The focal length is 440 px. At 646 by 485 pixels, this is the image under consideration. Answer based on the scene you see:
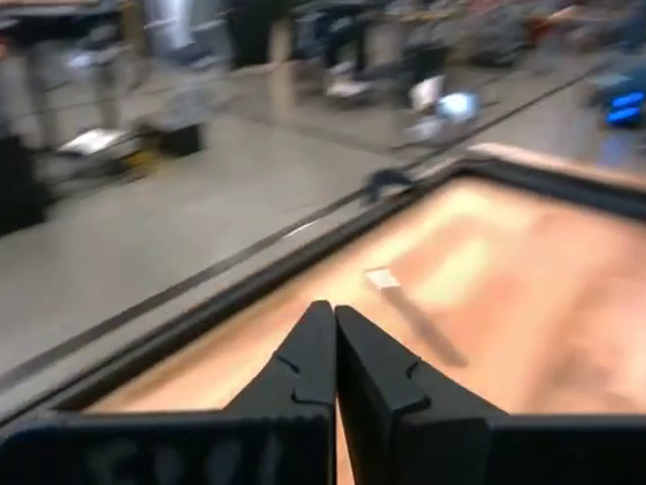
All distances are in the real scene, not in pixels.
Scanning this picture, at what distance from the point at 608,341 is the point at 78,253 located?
2.105 meters

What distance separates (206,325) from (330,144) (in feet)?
10.072

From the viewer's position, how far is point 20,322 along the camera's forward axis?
154.9 centimetres

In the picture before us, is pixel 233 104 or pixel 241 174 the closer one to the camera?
pixel 241 174

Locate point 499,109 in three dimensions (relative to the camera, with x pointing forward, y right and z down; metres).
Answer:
(3.437, 1.359, -1.022)

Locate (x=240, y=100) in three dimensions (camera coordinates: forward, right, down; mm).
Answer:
(4494, -866, -1475)

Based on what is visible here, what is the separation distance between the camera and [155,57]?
398.6cm

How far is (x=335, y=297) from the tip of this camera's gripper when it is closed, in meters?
0.305

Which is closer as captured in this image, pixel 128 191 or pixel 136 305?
pixel 136 305

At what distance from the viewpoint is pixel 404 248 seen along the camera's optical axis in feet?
1.616

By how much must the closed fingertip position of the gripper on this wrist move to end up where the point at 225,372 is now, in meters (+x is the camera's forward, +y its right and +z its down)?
(0.219, -0.079, 0.079)

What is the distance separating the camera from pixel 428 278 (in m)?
0.444

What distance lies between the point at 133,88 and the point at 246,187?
4.039 ft

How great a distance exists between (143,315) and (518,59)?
417.1cm

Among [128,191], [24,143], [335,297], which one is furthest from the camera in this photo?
[128,191]

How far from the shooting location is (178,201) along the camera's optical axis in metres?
2.450

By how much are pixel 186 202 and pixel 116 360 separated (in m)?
2.235

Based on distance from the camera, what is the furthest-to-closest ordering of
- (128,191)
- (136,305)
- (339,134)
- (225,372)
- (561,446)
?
(339,134) > (128,191) > (136,305) > (225,372) > (561,446)

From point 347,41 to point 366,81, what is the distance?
0.415 metres

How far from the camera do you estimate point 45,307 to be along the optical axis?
1.628m

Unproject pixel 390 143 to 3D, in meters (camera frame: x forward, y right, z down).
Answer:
(3.382, 0.514, -0.758)

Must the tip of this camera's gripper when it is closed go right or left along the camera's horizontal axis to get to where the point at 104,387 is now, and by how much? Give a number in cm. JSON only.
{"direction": "left", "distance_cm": 16.1}

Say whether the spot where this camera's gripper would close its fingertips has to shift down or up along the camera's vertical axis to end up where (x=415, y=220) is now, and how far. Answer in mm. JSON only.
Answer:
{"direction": "up", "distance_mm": 48}

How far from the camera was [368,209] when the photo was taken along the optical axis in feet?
1.798

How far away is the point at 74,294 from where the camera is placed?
1.708m

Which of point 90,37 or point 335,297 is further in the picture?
point 90,37

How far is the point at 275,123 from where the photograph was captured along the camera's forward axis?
378.7 centimetres
